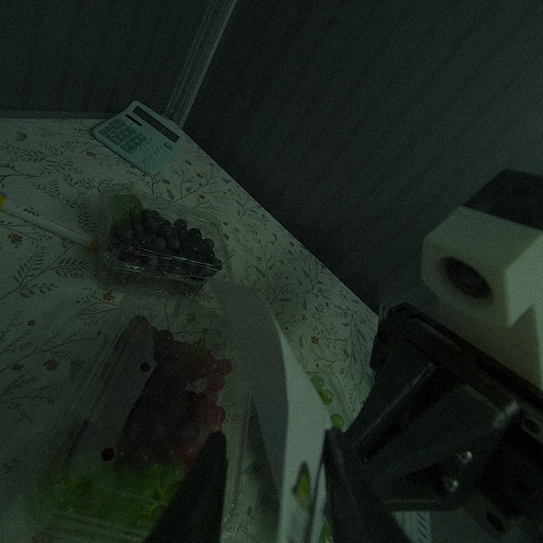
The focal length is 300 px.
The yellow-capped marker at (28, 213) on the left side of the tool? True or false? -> true
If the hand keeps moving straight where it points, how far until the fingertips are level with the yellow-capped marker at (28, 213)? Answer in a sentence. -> The remaining forward travel before the fingers are even with the yellow-capped marker at (28, 213) is 28.5 cm.
